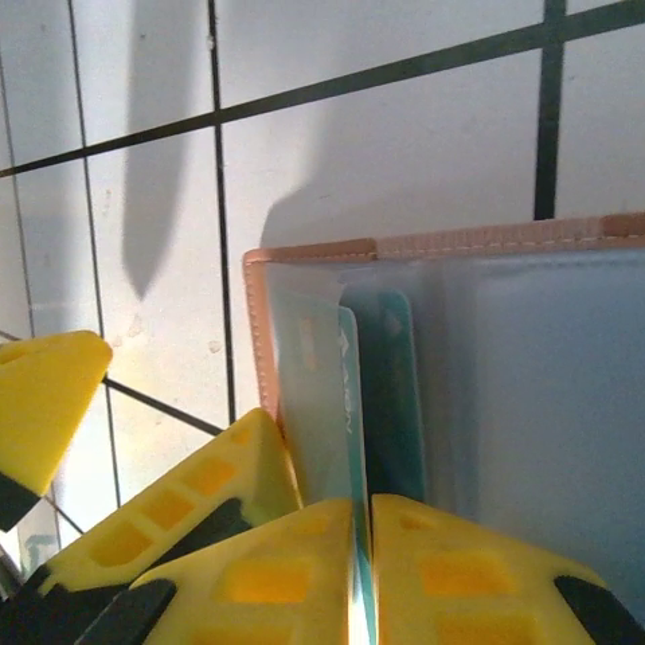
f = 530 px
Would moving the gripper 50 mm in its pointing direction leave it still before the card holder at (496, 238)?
no
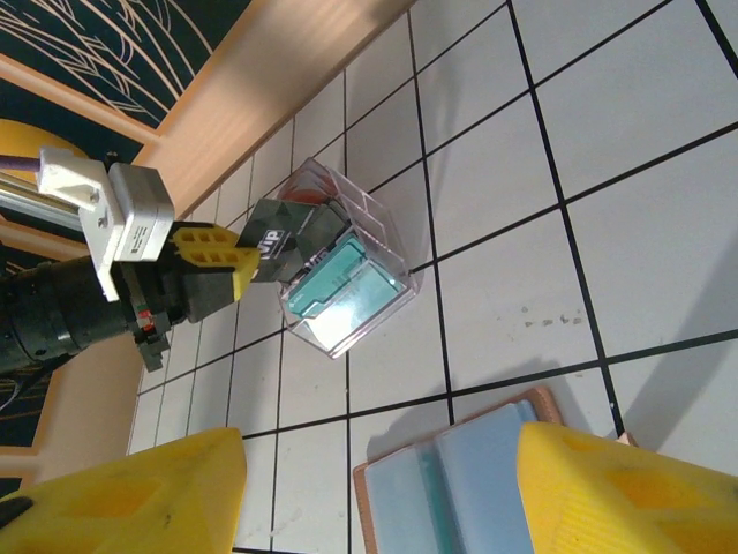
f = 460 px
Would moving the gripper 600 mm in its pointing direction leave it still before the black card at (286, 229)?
no
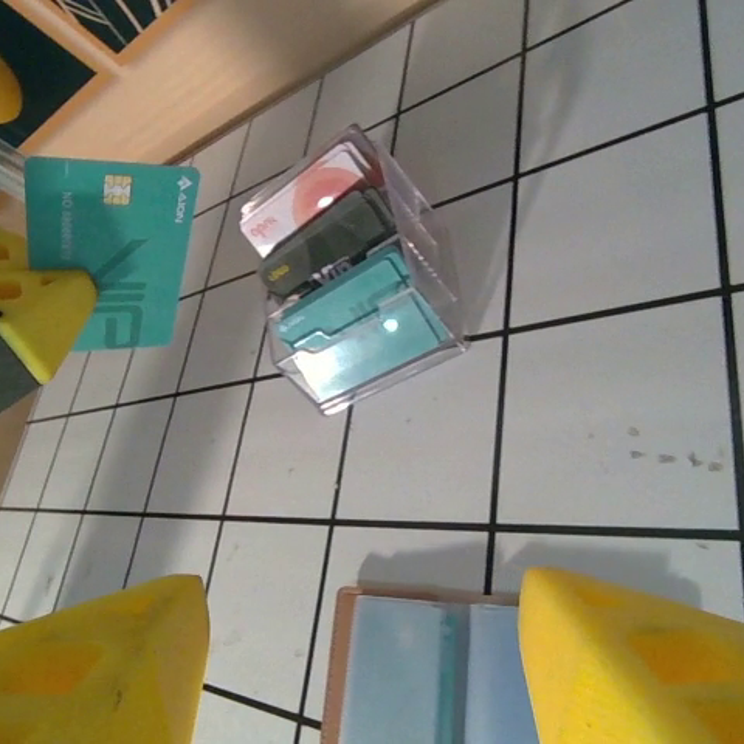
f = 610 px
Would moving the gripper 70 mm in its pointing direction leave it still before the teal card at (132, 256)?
yes
